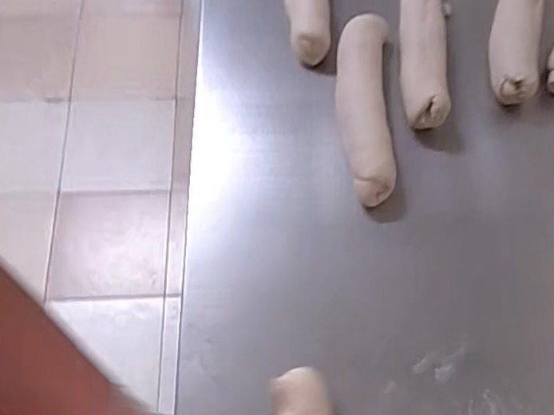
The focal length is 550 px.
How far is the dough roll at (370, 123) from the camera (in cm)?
56.9
